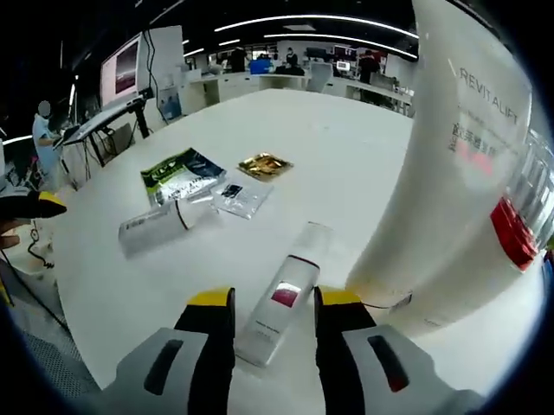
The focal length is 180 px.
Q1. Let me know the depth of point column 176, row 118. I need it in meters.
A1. 3.03 m.

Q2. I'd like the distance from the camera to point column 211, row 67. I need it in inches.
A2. 122 in.

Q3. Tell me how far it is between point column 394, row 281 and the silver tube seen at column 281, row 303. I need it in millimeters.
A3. 70 mm.

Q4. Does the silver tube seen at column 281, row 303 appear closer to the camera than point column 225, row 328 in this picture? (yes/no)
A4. No.

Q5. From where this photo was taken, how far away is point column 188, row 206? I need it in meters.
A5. 0.18 m.

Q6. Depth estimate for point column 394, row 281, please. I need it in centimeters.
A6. 7 cm.

